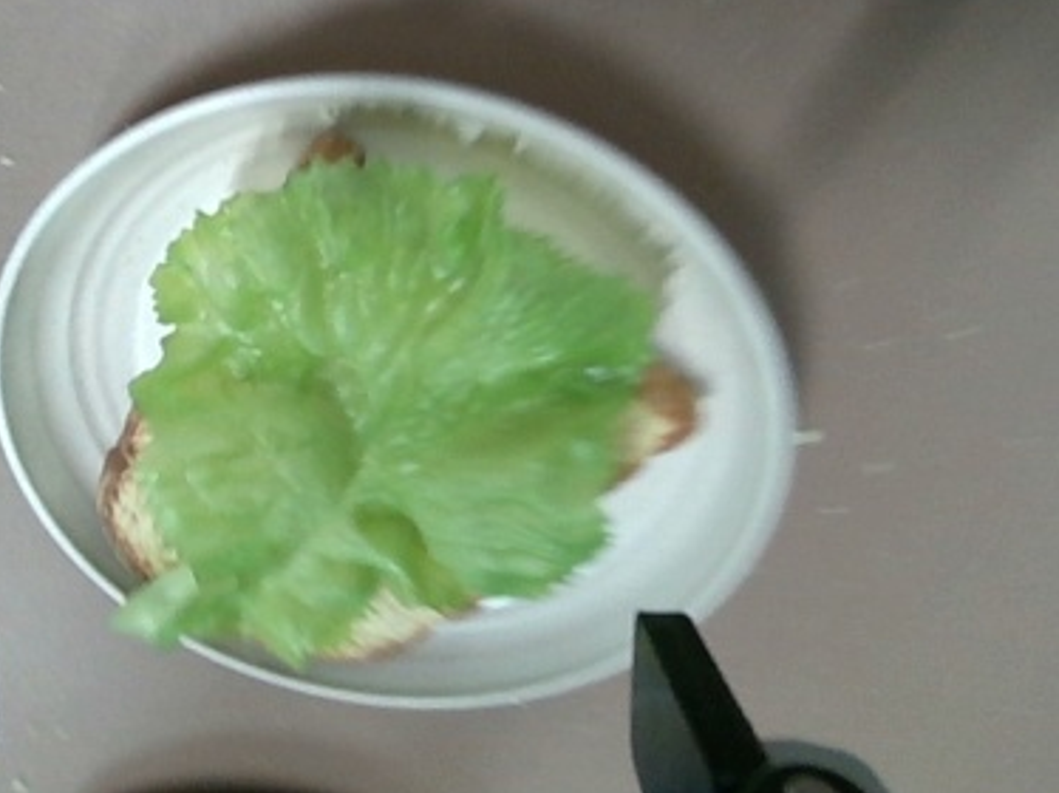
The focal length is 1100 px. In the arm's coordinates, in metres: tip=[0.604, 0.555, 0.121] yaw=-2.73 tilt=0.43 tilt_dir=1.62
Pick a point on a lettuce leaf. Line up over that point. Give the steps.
Lettuce leaf: at (386, 395)
Going straight down, the gripper lands at: (400, 339)
Offset right in the picture ≈ -0.003 m
Offset up in the picture ≈ -0.013 m
Picture right, in the arm's axes = (cos(yaw), sin(yaw)) = (cos(-2.73), sin(-2.73)) = (-0.916, -0.400)
Picture up, in the arm's axes = (-sin(yaw), cos(yaw)) = (0.400, -0.916)
Move = offset right × picture right + offset up × picture up = -0.003 × (-0.916, -0.400) + (-0.013) × (0.400, -0.916) = (-0.002, 0.013) m
New position = tip + move = (0.604, 0.555) + (-0.002, 0.013) = (0.602, 0.568) m
Distance to move = √((-0.002)² + 0.013²) = 0.013 m
Lined up before moving (within 0.02 m)? 0.013 < 0.02, so yes
